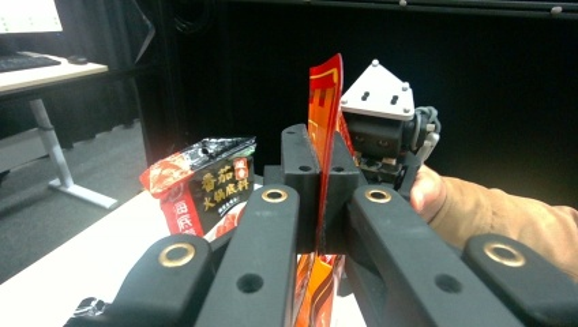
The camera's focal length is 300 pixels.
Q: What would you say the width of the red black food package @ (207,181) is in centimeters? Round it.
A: 14
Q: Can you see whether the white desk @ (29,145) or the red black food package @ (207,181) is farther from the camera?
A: white desk
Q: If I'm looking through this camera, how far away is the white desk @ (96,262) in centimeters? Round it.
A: 46
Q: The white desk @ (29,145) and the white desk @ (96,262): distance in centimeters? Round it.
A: 149
